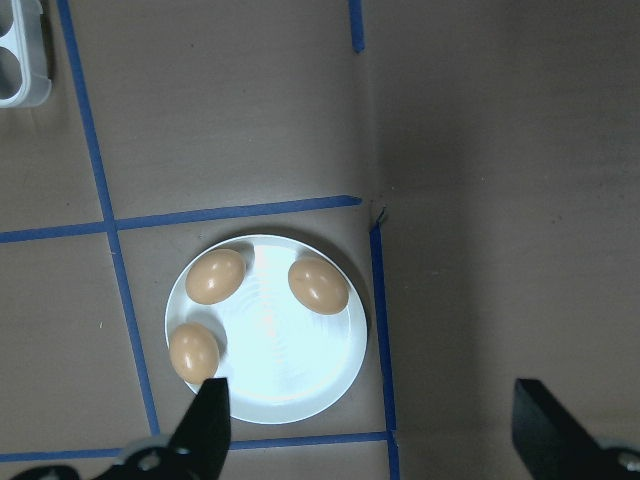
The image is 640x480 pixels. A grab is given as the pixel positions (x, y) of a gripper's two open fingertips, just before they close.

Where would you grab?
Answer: [[159, 286], [256, 291]]

